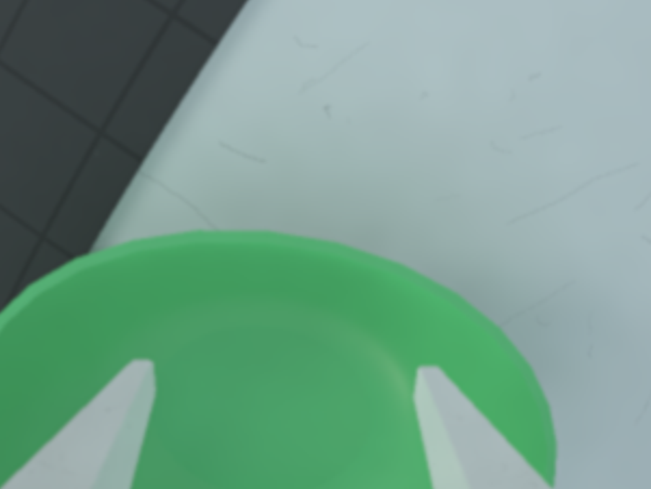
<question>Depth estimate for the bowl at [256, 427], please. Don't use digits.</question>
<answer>twenty-two centimetres</answer>
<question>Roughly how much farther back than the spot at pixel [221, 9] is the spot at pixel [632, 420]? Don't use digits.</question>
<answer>seven centimetres</answer>
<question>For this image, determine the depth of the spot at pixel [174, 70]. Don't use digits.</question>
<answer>eighteen centimetres</answer>
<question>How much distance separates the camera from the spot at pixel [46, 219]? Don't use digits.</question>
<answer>twenty centimetres</answer>
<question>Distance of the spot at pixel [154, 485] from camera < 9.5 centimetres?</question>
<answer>nope</answer>
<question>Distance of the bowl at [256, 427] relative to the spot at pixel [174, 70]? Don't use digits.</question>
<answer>thirteen centimetres</answer>
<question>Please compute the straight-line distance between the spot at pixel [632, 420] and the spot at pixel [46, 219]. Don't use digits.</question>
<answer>twenty-four centimetres</answer>
